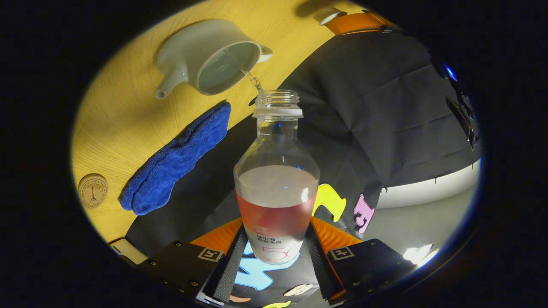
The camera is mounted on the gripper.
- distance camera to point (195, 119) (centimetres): 23.2
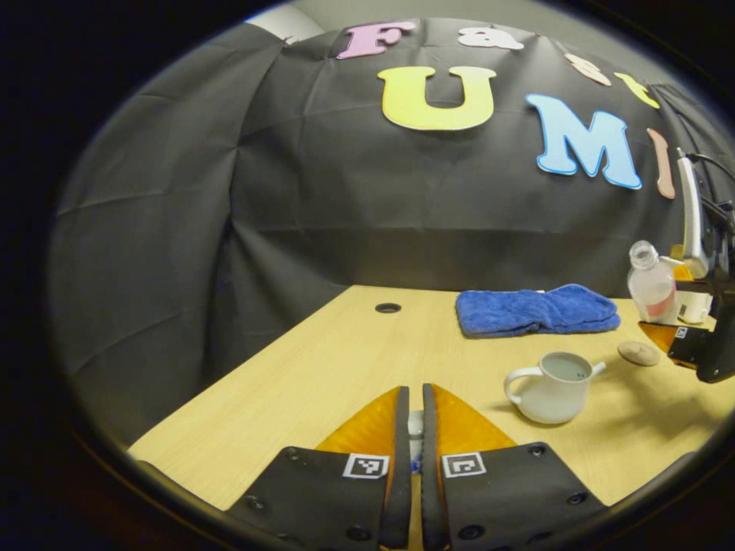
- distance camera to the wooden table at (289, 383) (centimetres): 26.6
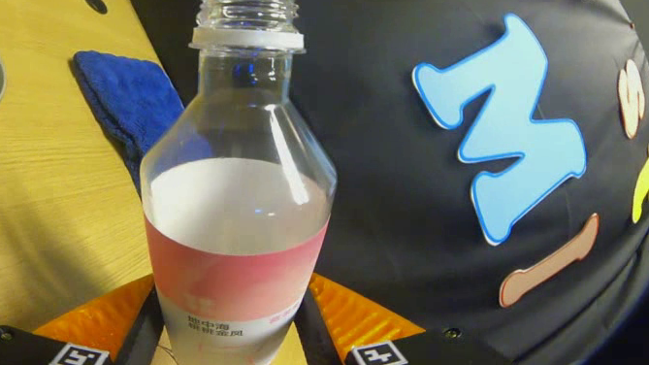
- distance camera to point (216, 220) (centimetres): 7.0
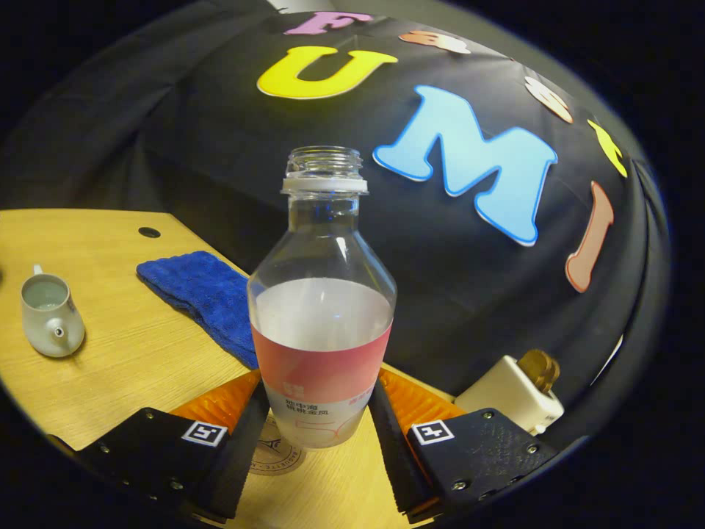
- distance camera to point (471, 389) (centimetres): 36.9
